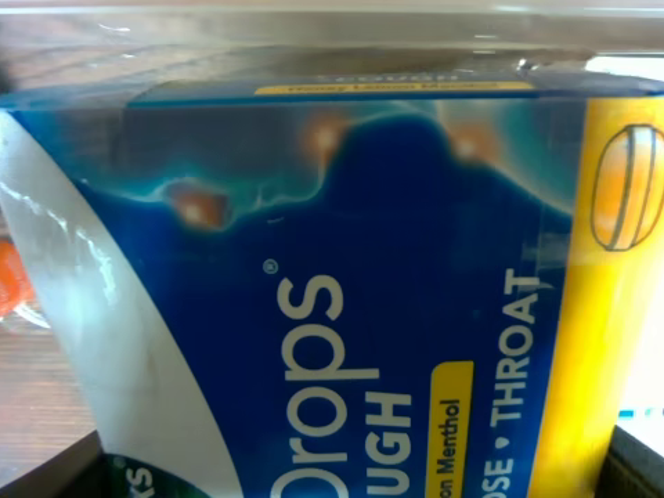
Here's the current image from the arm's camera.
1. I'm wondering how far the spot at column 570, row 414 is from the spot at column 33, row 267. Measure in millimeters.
~72 millimeters
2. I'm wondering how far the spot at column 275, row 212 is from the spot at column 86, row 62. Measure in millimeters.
~133 millimeters
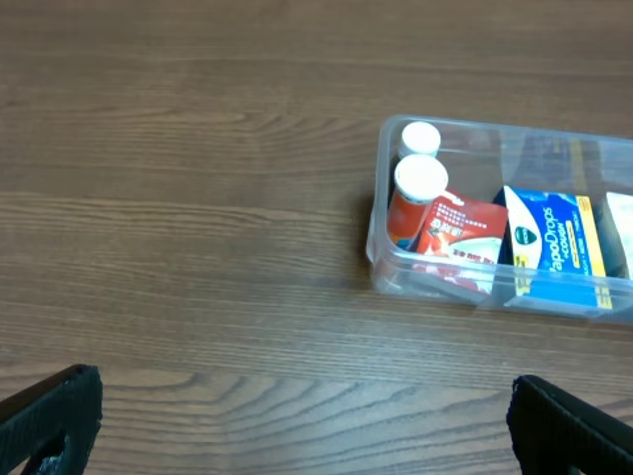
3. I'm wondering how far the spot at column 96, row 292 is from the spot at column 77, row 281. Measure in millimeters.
~22 millimeters
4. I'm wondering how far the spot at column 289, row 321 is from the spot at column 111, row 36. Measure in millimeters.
~426 millimeters
